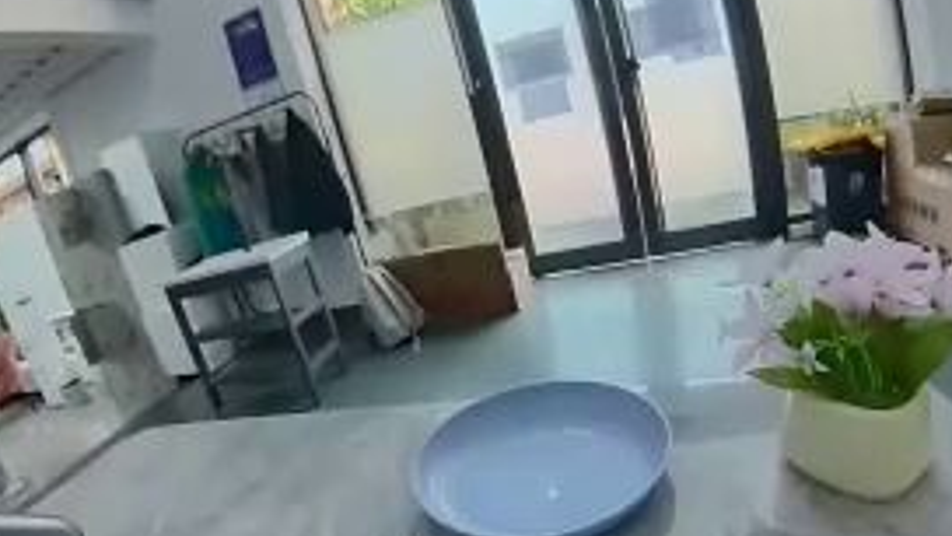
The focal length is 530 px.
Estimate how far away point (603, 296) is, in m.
2.699
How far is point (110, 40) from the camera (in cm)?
288.1
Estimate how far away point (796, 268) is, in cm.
36.5
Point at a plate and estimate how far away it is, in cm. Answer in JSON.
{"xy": [551, 464], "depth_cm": 49.4}
